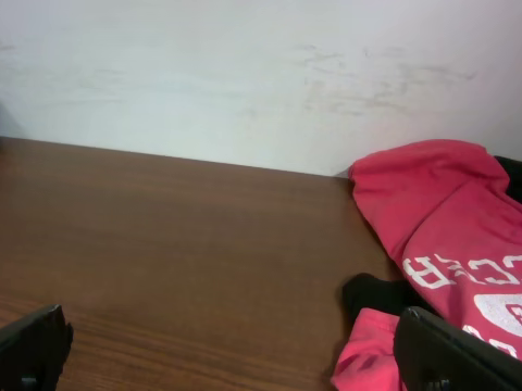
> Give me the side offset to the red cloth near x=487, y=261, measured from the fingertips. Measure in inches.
10.7 in to the right.
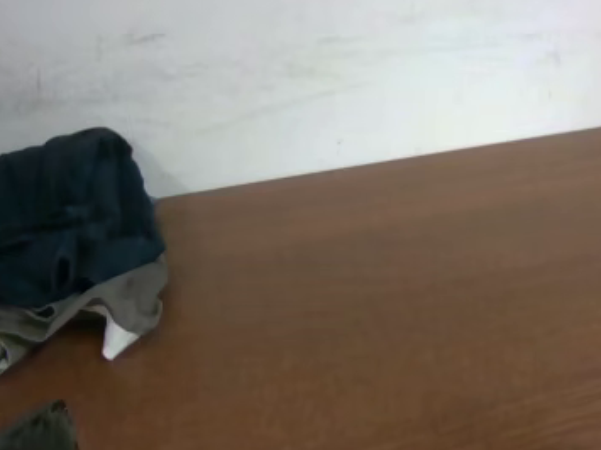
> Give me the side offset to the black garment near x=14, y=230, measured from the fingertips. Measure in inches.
9.6 in to the left.
